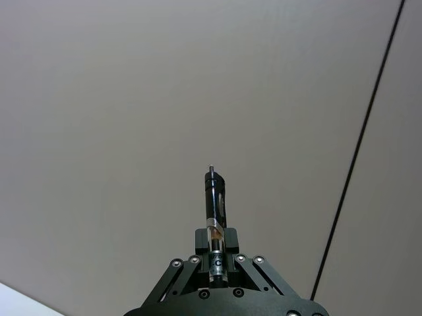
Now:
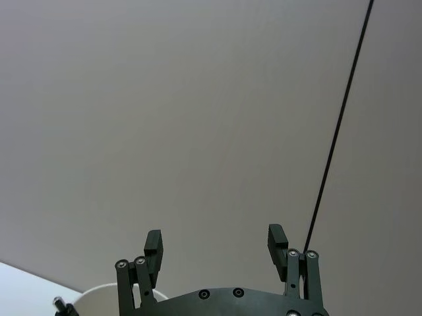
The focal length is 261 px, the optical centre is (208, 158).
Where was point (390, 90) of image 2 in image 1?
[399, 143]
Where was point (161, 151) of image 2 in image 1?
[170, 186]
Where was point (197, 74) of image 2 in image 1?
[210, 114]
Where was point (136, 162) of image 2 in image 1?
[144, 195]
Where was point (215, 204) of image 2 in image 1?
hidden
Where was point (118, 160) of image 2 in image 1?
[127, 191]
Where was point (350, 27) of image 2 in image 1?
[361, 81]
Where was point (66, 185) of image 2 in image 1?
[75, 212]
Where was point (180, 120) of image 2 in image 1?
[191, 156]
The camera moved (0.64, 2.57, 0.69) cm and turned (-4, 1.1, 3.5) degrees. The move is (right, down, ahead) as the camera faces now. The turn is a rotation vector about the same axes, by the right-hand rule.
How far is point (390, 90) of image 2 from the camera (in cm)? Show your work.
Match in image 1: (399, 143)
Lens distortion: small
Corrected for the turn = (399, 143) rotated by (4, -1.1, -3.5) degrees = (391, 114)
Shift in y = 114 − 90 = 24 px
Pixels from centre = 114 − 158 = -44 px
Depth = (focal length × move down − pixels from centre × move ahead) ÷ shift = (261 × 2.57 − (-44) × 0.69) ÷ 24 = (670.77 − (-30.36)) ÷ 24 = 701.13 ÷ 24 = 29.2 cm
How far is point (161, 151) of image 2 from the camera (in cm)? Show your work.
Match in image 1: (170, 186)
Lens distortion: small
Corrected for the turn = (170, 186) rotated by (4, -1.1, -3.5) degrees = (166, 170)
Shift in y = 170 − 151 = 19 px
Pixels from centre = 170 − 158 = 12 px
Depth = (focal length × move down − pixels from centre × move ahead) ÷ shift = (261 × 2.57 − 12 × 0.69) ÷ 19 = (670.77 − 8.28) ÷ 19 = 662.49 ÷ 19 = 34.9 cm
